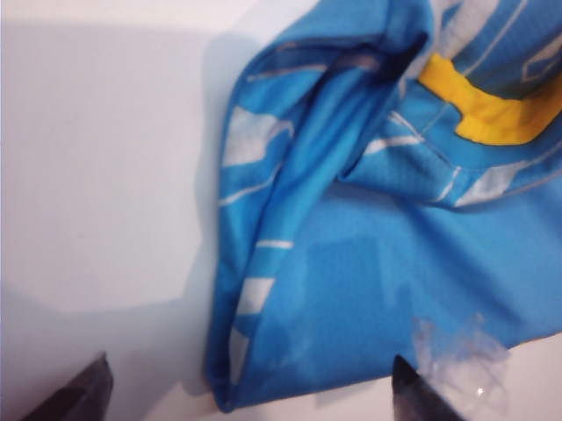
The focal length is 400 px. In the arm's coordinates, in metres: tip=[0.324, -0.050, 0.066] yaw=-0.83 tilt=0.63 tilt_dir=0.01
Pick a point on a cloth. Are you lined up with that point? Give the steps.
Cloth: at (373, 215)
Where the gripper would land, going straight down: (210, 324)
Gap right in the picture ≈ 0.066 m
Gap up in the picture ≈ 0.034 m
Picture right, in the arm's axes = (cos(yaw), sin(yaw)) = (cos(-0.83), sin(-0.83)) = (0.675, -0.738)
Picture up, in the arm's axes = (-sin(yaw), cos(yaw)) = (0.738, 0.675)
Move = gap right × picture right + gap up × picture up = 0.066 × (0.675, -0.738) + 0.034 × (0.738, 0.675) = (0.070, -0.026) m
Goal = tip + move = (0.324, -0.050) + (0.070, -0.026) = (0.394, -0.076) m
Distance to move = √(0.070² + (-0.026)²) = 0.075 m
Lined up (within 0.02 m)? 0.075 ≥ 0.02, so no
